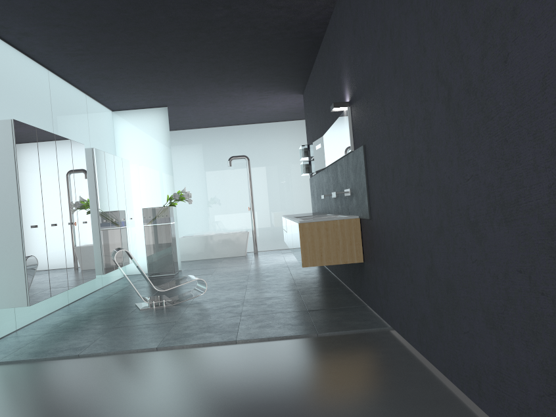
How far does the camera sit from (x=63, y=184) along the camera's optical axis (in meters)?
8.35

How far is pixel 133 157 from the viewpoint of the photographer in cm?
1328

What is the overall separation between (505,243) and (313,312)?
4.24 m

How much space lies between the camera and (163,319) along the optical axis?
284 inches

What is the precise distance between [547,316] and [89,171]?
8841 millimetres

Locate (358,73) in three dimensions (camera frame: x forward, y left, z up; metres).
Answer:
(6.30, -0.87, 1.45)

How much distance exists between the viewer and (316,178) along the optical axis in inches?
462

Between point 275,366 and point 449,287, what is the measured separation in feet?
5.53

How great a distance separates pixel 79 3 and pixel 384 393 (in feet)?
17.7

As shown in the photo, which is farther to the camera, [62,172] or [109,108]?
[109,108]

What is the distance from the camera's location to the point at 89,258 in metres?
9.26

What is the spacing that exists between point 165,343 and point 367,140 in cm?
294

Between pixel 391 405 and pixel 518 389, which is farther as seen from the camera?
pixel 391 405

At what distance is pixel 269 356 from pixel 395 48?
2788 mm

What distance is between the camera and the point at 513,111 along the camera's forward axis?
8.63ft

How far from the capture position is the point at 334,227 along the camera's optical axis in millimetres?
6944

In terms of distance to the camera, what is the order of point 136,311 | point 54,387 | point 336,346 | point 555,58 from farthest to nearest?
1. point 136,311
2. point 336,346
3. point 54,387
4. point 555,58

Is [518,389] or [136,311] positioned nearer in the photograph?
[518,389]

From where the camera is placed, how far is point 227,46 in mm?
8935

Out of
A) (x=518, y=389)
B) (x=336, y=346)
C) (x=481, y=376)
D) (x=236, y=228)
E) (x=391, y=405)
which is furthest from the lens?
(x=236, y=228)

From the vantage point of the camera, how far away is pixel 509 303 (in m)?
2.86

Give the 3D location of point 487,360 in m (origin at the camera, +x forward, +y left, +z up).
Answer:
(3.22, -1.15, -0.83)

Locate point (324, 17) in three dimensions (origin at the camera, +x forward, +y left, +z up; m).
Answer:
(7.94, -0.64, 2.60)
